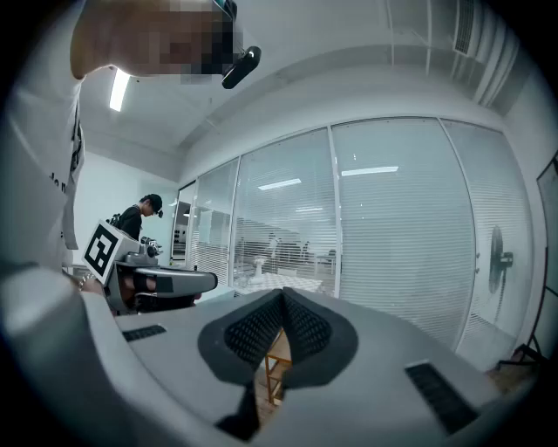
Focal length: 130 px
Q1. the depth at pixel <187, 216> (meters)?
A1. approx. 2.354 m

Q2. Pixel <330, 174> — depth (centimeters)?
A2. approx. 97.7 cm

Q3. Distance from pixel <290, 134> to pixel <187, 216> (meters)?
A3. approx. 2.452 m

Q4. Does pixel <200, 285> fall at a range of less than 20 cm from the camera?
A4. yes

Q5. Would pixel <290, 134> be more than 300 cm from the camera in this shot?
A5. no

